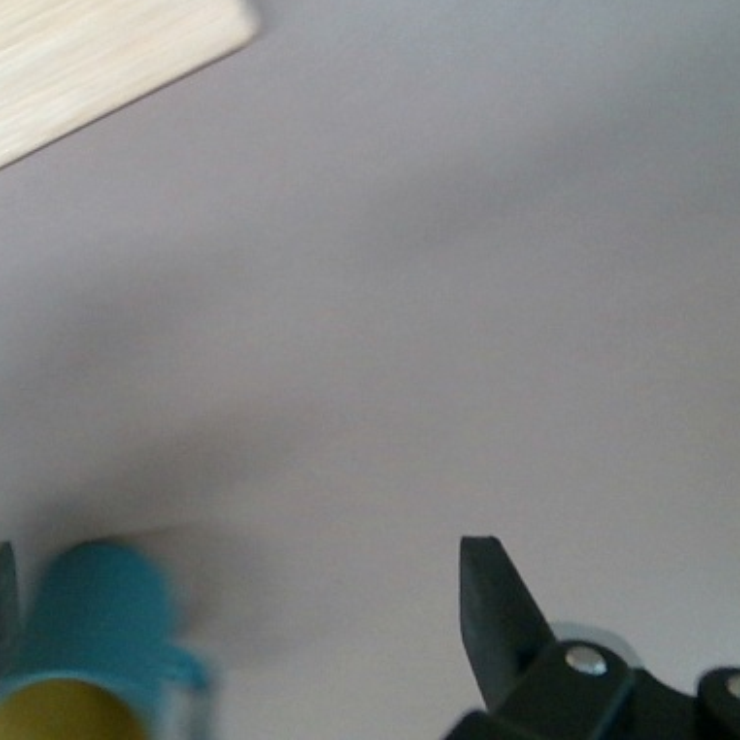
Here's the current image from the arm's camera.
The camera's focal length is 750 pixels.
**Is the cup located at (x=96, y=672) less than 9.2 centimetres from the gripper's fingertips? Return JSON.**
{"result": false}

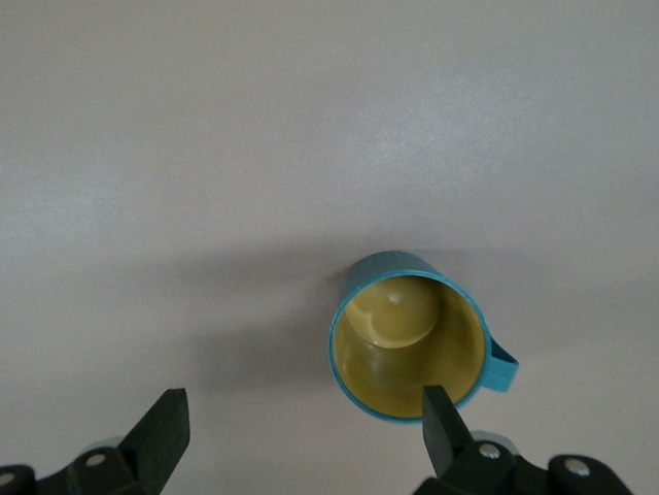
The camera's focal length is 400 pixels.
**Is the cup located at (x=408, y=330) less than 5.9 centimetres from the gripper's fingertips? Return JSON.**
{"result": false}

